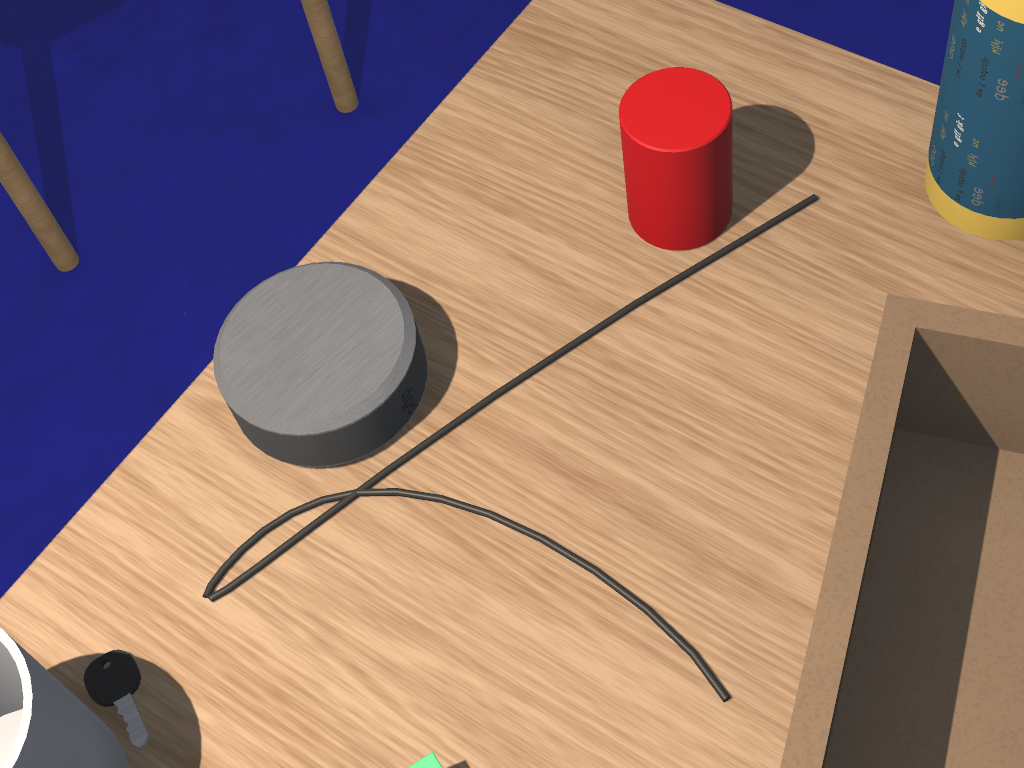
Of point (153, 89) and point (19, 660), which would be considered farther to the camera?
point (153, 89)

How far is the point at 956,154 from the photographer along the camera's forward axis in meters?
0.598

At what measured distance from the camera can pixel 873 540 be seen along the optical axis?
1.822 feet

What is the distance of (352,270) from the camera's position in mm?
614

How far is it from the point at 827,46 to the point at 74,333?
3.762 feet

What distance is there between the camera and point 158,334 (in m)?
1.624

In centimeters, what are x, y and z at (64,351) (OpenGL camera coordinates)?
(-49.8, 3.6, -162.8)

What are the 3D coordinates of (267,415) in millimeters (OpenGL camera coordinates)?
(-97, -13, -581)

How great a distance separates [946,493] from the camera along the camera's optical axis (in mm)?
562

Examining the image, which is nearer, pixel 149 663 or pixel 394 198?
pixel 149 663

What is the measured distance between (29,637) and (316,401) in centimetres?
14.8

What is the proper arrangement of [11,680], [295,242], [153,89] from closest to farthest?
[11,680] → [295,242] → [153,89]

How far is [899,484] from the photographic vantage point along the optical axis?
0.566 m

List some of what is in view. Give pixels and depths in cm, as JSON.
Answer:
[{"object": "cylinder", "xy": [677, 157], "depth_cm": 58.8}, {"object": "can", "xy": [321, 364], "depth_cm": 59.1}]

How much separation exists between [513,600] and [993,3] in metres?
0.282

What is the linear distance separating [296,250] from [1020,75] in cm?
120.2

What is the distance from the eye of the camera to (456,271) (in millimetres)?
651

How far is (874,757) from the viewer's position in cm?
51.2
